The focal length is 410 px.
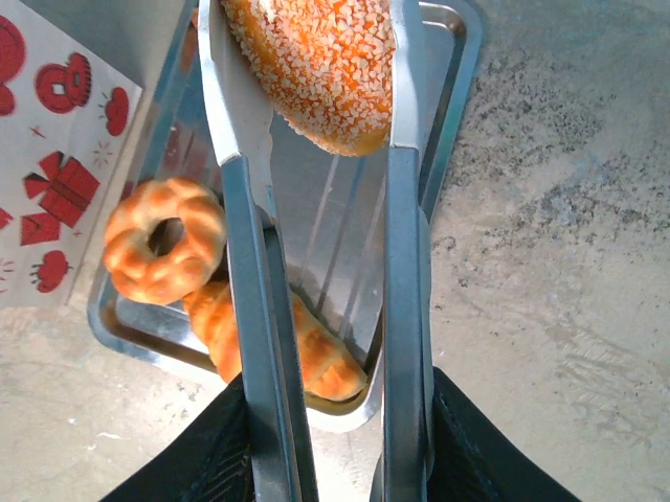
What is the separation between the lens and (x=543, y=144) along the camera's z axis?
307 millimetres

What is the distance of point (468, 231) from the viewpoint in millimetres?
310

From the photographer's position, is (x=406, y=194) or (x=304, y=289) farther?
(x=304, y=289)

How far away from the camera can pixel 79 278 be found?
36.5cm

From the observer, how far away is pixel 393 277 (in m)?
0.083

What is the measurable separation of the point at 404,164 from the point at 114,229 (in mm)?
303

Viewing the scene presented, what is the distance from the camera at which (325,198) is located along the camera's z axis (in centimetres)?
33.2

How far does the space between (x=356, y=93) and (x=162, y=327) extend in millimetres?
297

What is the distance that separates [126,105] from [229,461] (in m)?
0.365

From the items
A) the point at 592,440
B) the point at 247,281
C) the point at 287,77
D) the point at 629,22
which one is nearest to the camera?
the point at 247,281

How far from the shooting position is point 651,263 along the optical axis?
0.938 feet

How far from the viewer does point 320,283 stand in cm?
32.5

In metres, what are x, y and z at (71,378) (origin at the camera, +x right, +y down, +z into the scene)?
(-0.230, 0.113, 0.355)

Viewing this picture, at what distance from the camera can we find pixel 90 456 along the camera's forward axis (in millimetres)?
344

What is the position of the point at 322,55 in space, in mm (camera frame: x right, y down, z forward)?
(-3, -52, 111)

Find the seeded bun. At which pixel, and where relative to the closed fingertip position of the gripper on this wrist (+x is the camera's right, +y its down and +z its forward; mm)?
[313, 63], offset (-7, -84, 17)

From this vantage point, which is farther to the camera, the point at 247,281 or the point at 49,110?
the point at 49,110

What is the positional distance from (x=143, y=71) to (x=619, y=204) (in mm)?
412
